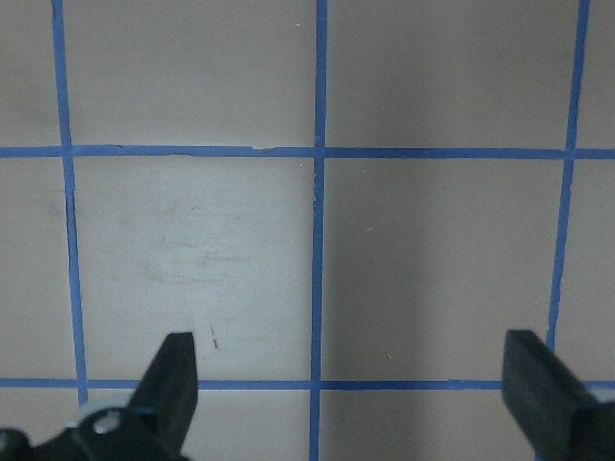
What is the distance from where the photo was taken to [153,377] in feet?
0.391

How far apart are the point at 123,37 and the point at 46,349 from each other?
12.39 inches

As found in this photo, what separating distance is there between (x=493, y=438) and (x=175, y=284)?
1.197ft

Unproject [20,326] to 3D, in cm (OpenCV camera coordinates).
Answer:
(-28.6, 9.6, 51.5)

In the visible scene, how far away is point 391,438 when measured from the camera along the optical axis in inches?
21.21

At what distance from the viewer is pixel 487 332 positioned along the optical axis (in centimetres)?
51.7

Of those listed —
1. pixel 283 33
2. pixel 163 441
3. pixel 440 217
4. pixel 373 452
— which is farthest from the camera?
pixel 373 452

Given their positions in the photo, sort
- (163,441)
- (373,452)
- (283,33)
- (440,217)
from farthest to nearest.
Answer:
(373,452) → (440,217) → (283,33) → (163,441)

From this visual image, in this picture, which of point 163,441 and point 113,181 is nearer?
point 163,441

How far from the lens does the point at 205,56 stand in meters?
0.467

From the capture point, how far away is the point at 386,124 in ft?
1.571

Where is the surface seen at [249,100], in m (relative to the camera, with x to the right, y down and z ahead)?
(-0.053, -0.121, 0.474)

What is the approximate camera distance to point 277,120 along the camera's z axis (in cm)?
47.8

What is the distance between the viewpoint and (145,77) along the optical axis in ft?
1.543

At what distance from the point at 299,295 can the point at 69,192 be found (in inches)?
9.49

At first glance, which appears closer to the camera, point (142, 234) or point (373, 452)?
point (142, 234)

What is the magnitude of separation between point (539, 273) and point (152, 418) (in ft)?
1.559

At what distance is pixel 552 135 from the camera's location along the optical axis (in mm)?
481

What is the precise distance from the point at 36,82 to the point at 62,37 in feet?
0.156

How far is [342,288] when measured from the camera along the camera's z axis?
20.01 inches

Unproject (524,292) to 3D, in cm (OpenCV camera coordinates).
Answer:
(21.5, 6.2, 51.0)

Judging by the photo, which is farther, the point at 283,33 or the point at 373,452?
the point at 373,452
